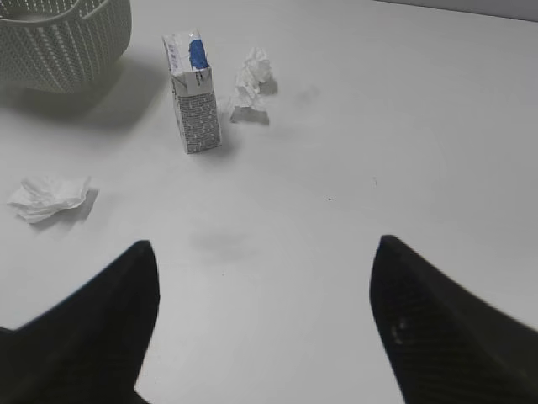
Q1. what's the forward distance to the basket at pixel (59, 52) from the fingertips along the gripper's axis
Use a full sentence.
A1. The forward offset of the basket at pixel (59, 52) from the gripper's fingertips along the gripper's axis is 12.2in.

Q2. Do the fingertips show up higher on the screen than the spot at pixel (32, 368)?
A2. Yes.

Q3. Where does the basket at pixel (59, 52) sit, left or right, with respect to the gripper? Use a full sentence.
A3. Relative to my fingers, the basket at pixel (59, 52) is on my left.

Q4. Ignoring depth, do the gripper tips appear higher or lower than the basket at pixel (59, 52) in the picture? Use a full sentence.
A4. In the picture, the gripper tips appear lower than the basket at pixel (59, 52).

